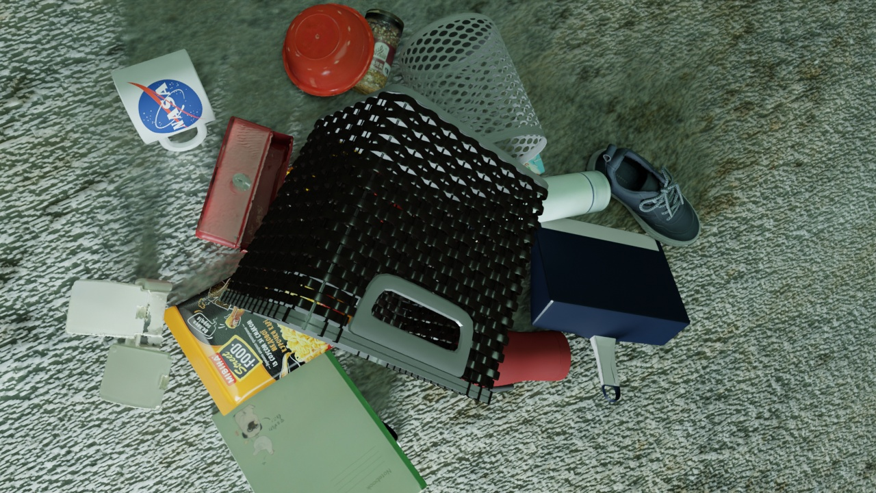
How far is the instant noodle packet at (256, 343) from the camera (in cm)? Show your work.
Edges: (213, 264), (283, 376)
True size parallel to the image plane ≈ 17.9 cm
Apparent size = √((283 - 213)² + (376 - 264)²) = 132 px
Focal length ≈ 630 px
Distance from the camera = focal length × true size / apparent size = 630 × 17.9 / 132 = 85.4 cm
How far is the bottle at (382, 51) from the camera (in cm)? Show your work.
Edges: (384, 10), (371, 93)
True size parallel to the image plane ≈ 11.6 cm
Apparent size = √((384 - 371)² + (93 - 10)²) = 84 px
Distance from the camera = focal length × true size / apparent size = 630 × 11.6 / 84 = 87.0 cm
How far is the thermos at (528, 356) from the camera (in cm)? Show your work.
Edges: (498, 365), (570, 364)
True size parallel to the image plane ≈ 10.7 cm
Apparent size = √((570 - 498)² + (365 - 364)²) = 72 px
Distance from the camera = focal length × true size / apparent size = 630 × 10.7 / 72 = 93.6 cm
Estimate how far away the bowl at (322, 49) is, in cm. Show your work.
Edges: (329, 3), (329, 96)
True size parallel to the image plane ≈ 12.3 cm
Apparent size = 96 - 3 = 93 px
Distance from the camera = focal length × true size / apparent size = 630 × 12.3 / 93 = 83.3 cm
